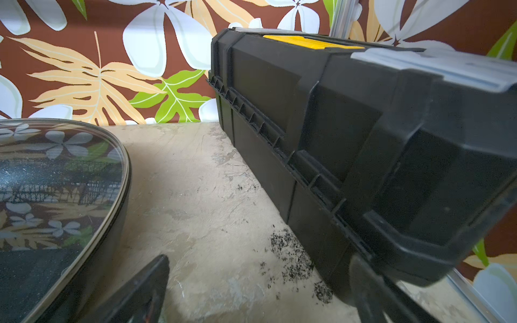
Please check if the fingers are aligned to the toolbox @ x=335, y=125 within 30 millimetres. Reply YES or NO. NO.
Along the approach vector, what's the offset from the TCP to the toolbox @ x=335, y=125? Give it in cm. 6.0 centimetres.
